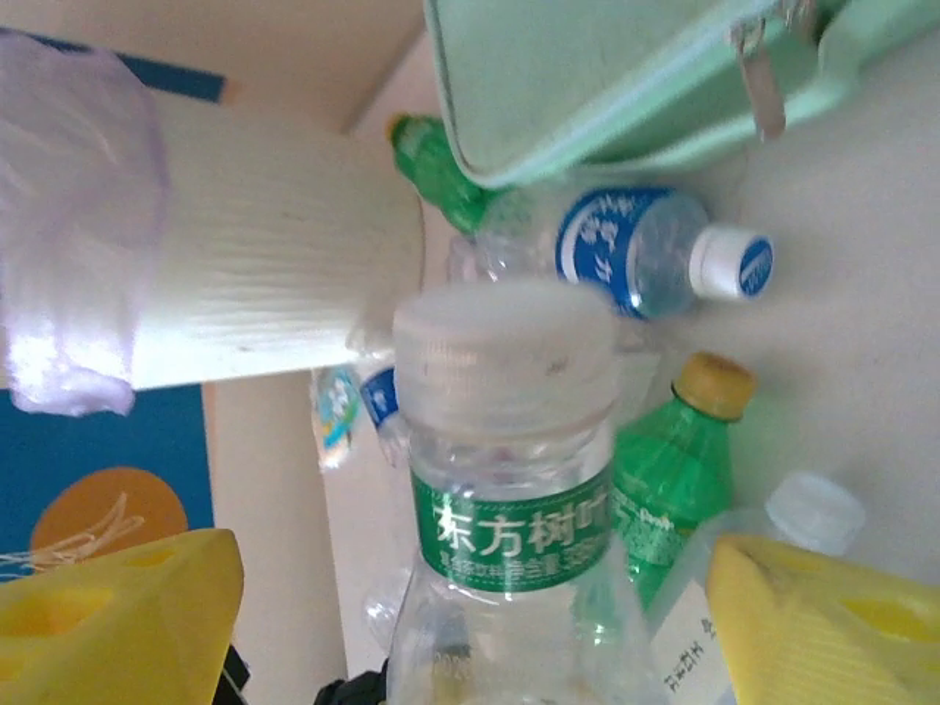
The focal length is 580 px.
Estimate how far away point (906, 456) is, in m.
0.22
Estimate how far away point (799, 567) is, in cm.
7.7
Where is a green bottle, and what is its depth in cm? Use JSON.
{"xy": [673, 483], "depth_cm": 25.1}
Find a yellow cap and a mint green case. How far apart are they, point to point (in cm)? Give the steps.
Yellow cap: pixel (713, 382), depth ≈ 24.2 cm
Mint green case: pixel (510, 58), depth ≈ 27.0 cm
Offset in the image plane ≈ 17.2 cm
Depth offset = 27.0 - 24.2 = 2.8 cm
Straight-line distance = √(offset in the image plane² + depth offset²) = √(17.2² + 2.8²) = 17.4 cm
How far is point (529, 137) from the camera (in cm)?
26.0
